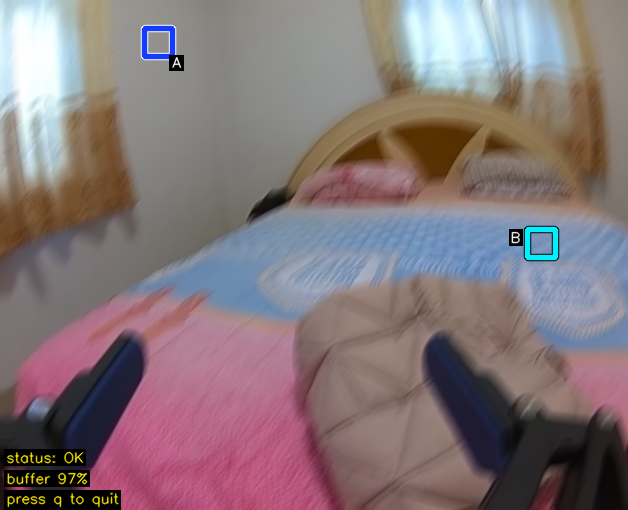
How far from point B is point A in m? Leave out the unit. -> 2.24
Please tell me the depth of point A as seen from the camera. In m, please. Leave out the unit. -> 1.62
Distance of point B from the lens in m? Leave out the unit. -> 0.88
